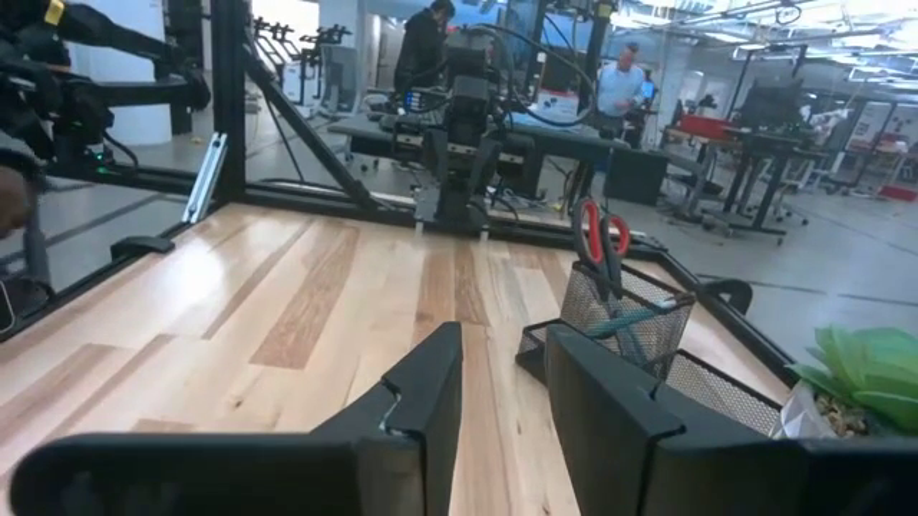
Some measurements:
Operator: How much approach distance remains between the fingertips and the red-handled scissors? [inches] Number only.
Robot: 12.3
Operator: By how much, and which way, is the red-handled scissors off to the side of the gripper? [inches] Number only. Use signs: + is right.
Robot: 4.7
